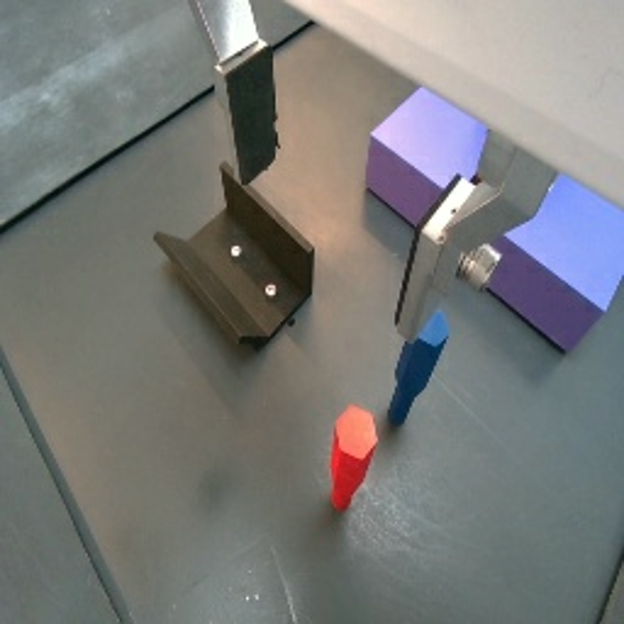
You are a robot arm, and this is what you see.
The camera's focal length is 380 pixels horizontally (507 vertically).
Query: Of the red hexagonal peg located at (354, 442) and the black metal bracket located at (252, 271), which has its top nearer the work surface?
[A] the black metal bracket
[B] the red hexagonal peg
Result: [A]
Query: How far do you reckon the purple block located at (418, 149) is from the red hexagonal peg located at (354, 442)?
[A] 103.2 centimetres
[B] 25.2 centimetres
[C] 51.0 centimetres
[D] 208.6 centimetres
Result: [B]
